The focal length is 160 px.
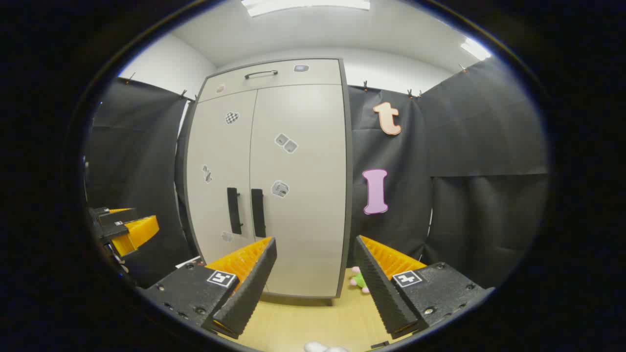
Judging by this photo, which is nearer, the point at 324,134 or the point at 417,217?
the point at 324,134

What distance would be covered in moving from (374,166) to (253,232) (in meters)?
0.844

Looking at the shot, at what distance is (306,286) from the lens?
413 mm

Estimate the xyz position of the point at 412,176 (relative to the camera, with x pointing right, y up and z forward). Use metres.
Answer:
(0.701, 0.030, 0.964)

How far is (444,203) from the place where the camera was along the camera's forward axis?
80.9cm

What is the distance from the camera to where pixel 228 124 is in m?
0.395

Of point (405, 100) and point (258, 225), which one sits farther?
point (405, 100)

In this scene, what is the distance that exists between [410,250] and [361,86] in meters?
1.538

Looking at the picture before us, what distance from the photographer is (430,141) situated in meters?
0.927

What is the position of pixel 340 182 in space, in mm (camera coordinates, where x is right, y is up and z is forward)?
(66, -8, 391)

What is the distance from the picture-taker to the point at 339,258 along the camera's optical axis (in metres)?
0.404

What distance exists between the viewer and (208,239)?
1.349 feet

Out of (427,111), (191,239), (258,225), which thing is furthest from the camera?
(427,111)

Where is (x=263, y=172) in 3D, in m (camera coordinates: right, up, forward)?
(-0.132, 0.023, 0.397)

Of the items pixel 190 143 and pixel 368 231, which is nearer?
pixel 190 143

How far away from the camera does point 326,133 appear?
1.276 ft

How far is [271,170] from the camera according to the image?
39.6 cm

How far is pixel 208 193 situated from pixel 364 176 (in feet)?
2.788

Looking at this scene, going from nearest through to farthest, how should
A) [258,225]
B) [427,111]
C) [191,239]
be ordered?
1. [258,225]
2. [191,239]
3. [427,111]

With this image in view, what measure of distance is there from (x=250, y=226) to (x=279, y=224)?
0.094m

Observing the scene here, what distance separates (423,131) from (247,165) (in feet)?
4.146

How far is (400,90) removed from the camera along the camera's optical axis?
1006 millimetres

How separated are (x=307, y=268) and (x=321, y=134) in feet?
1.455
